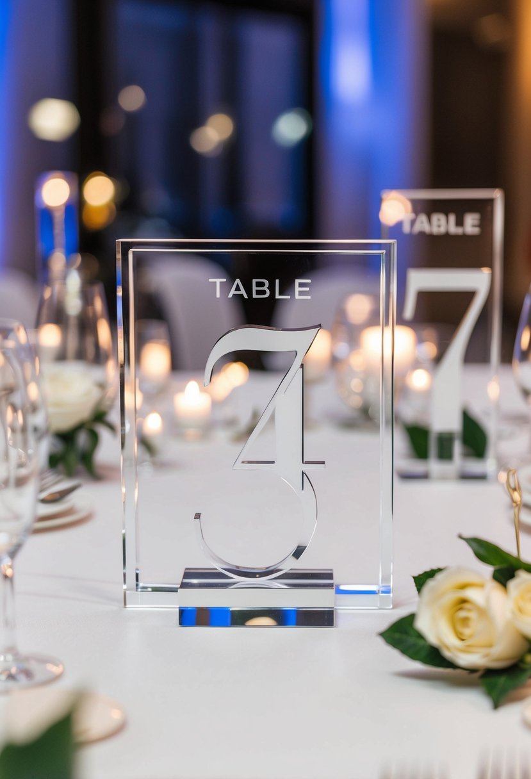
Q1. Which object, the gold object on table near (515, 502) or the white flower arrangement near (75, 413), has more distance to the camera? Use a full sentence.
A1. In this photo, of the gold object on table near (515, 502) and the white flower arrangement near (75, 413), the more distant one is the white flower arrangement.

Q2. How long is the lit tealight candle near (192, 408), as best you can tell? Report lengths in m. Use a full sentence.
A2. End to end, the lit tealight candle near (192, 408) spans about 0.05 metres.

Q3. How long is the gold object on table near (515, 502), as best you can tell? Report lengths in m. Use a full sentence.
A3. The longest visible dimension of the gold object on table near (515, 502) is 0.06 metres.

